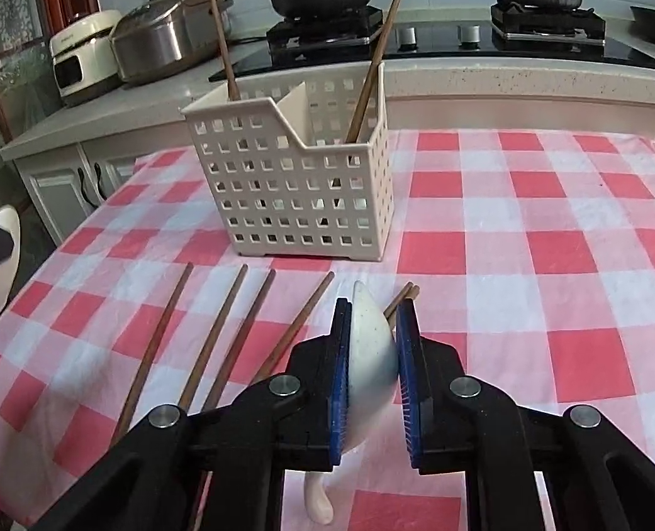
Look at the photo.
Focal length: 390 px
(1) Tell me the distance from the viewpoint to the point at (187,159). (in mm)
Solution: Roughly 595 mm.
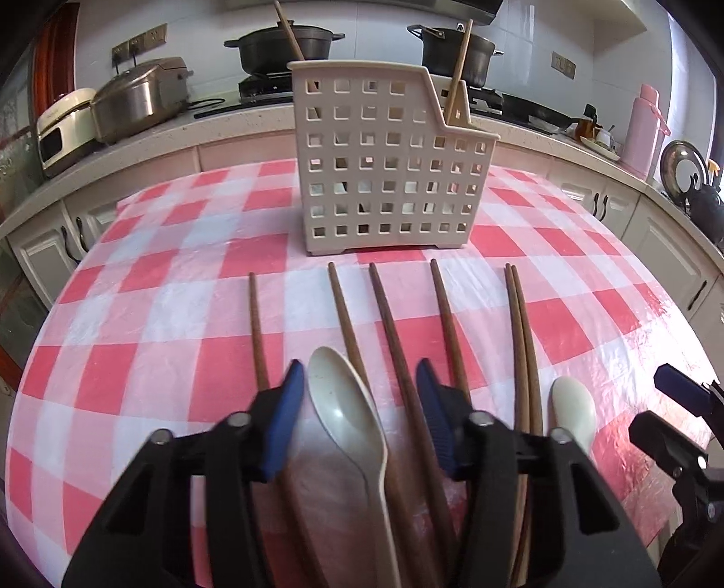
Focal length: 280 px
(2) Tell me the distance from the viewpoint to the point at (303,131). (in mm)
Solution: Roughly 149 mm.
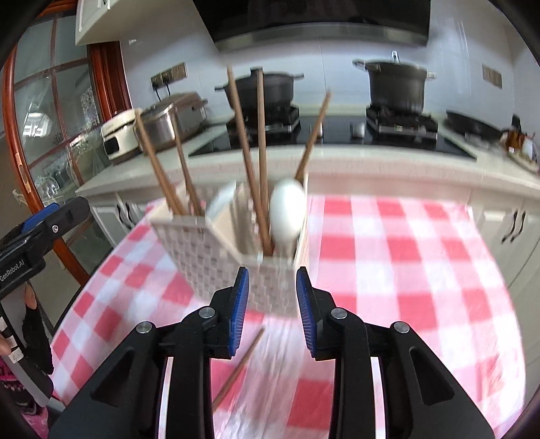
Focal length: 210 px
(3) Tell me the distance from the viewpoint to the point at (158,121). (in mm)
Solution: Roughly 630 mm.
